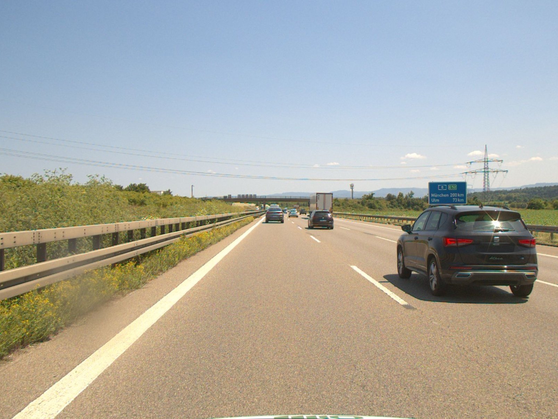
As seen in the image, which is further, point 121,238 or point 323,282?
point 121,238

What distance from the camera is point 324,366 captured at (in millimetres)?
5536

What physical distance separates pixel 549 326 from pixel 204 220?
21615 mm

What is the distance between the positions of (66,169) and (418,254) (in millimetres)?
8446

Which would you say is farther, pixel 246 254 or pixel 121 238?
pixel 246 254

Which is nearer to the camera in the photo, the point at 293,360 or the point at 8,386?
the point at 8,386

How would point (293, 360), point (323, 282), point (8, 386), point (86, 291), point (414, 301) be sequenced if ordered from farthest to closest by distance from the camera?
point (323, 282), point (414, 301), point (86, 291), point (293, 360), point (8, 386)

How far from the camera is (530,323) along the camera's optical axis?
767cm

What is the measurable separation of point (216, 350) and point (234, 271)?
7.50 m

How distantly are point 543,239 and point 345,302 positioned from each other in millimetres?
20938

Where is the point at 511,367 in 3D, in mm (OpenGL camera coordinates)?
(2261, -1460, -5442)

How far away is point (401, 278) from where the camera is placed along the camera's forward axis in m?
12.5

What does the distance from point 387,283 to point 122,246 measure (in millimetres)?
5467

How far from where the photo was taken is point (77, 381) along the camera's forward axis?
495cm

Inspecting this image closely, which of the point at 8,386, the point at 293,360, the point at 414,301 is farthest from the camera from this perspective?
the point at 414,301

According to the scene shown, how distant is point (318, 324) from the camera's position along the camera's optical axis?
24.4 feet

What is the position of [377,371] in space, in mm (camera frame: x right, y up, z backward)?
(931, -1452, -5285)

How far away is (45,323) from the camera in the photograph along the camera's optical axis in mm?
6376

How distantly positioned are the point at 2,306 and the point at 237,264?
9.16 m

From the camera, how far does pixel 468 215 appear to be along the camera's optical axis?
29.8 feet

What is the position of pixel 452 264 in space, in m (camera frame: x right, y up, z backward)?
(2.82, -0.85, -9.11)

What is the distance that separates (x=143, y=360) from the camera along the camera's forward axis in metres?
5.56

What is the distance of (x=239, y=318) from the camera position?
779 centimetres
